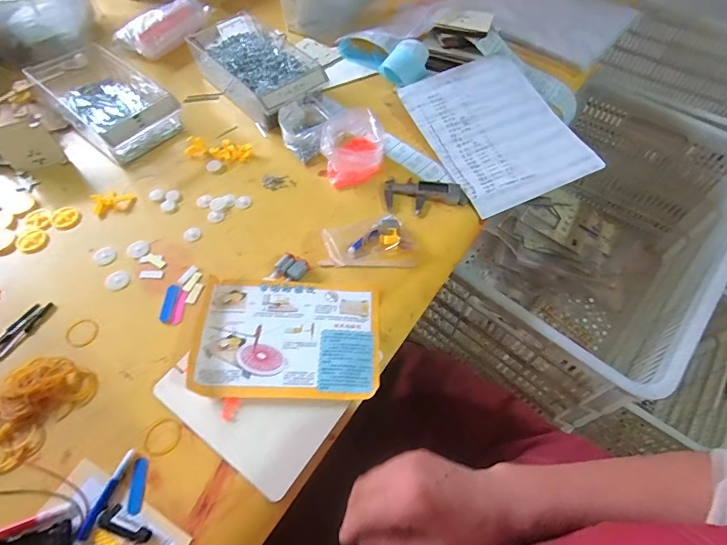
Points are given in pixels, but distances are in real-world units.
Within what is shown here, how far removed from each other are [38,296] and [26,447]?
184 millimetres

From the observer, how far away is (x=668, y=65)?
46.22 inches

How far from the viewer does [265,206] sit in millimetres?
573

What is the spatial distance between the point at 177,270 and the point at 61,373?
163mm

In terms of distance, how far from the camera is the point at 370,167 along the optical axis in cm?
57.8

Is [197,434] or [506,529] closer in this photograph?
[506,529]

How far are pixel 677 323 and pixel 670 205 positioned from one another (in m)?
0.52

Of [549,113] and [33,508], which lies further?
[549,113]

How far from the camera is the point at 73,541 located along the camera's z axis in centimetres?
35.4

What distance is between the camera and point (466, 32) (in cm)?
69.3

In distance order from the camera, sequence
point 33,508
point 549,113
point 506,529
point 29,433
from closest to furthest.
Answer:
point 506,529 → point 33,508 → point 29,433 → point 549,113

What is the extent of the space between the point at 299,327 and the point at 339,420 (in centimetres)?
11.1

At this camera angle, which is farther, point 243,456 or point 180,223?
point 180,223

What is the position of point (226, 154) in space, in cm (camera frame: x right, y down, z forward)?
(-21.0, -18.1, 62.1)

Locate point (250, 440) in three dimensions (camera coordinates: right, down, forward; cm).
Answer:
(-11.2, 16.7, 40.1)

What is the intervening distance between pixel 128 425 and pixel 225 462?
113 mm

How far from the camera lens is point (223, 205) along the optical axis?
0.57 meters

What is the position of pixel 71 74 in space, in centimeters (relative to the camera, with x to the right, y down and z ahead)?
(-51.7, -35.1, 71.5)

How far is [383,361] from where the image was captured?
44.6 cm

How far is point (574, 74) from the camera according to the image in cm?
73.7

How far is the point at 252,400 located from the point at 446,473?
0.20 meters

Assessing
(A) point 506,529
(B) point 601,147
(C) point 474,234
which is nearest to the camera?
(A) point 506,529

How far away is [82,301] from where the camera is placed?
492 mm
